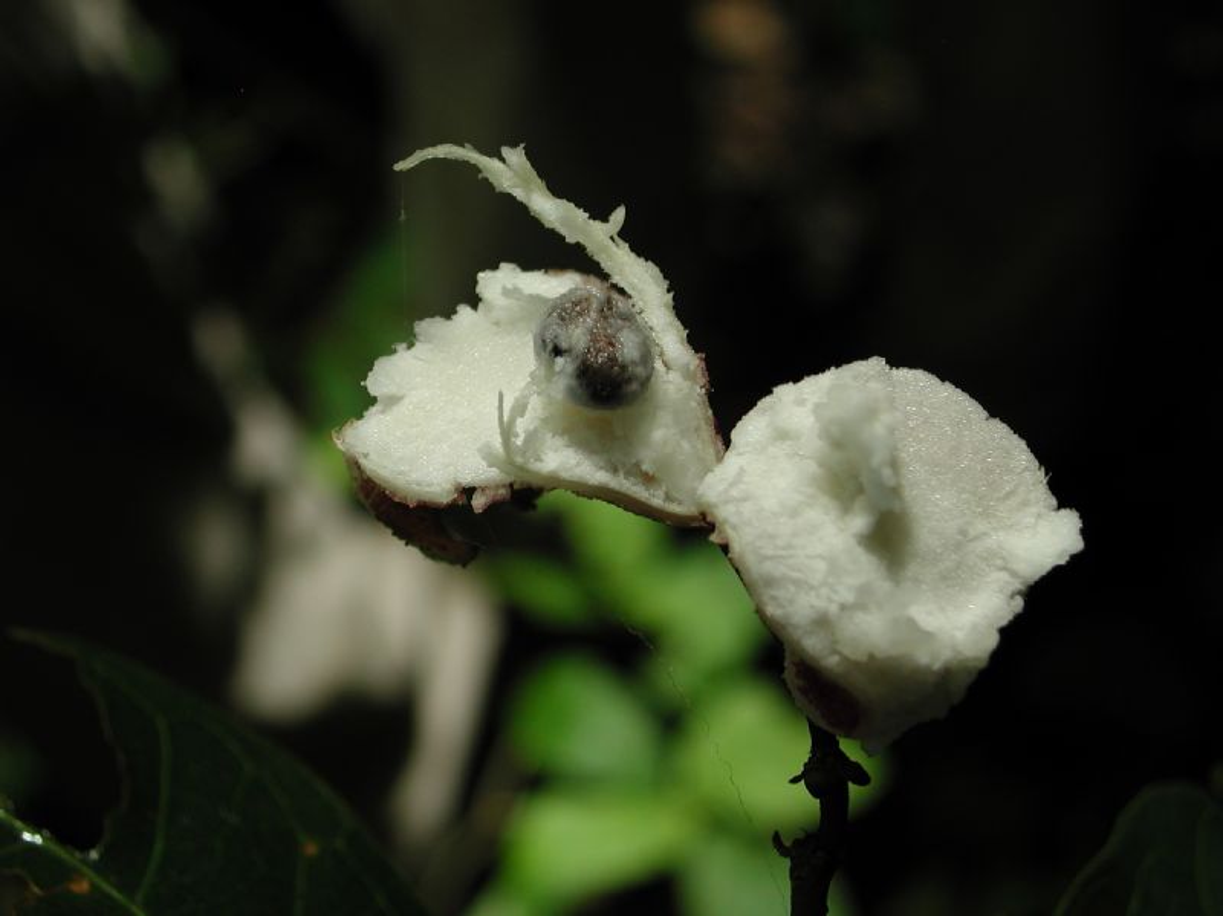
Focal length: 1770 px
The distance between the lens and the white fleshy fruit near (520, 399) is 11.4 cm.
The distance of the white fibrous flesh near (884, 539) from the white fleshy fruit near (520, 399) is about 2.5 cm.
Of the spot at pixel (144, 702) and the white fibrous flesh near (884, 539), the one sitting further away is the spot at pixel (144, 702).
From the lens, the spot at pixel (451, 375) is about 12.3 cm away.
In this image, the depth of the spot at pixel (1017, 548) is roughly 11.2 cm.
